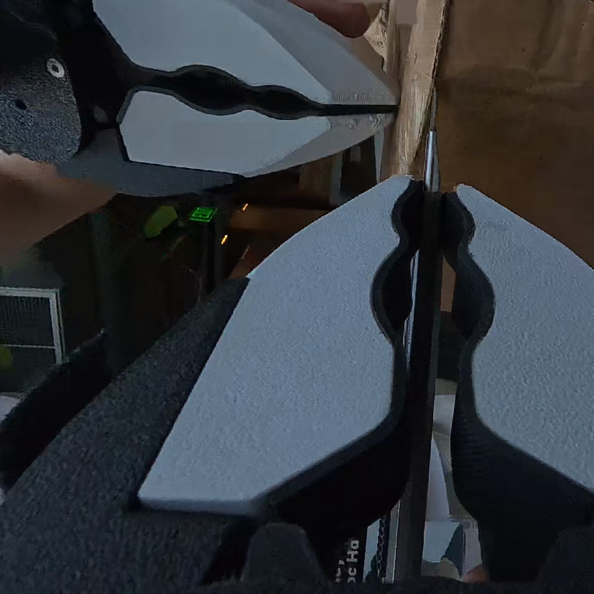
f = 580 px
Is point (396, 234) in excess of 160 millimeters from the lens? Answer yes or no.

No

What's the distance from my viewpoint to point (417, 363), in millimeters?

130

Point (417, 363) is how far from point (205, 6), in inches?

5

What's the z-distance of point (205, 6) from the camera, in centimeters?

17

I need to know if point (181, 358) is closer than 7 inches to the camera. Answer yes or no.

Yes

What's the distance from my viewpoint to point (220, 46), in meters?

0.17

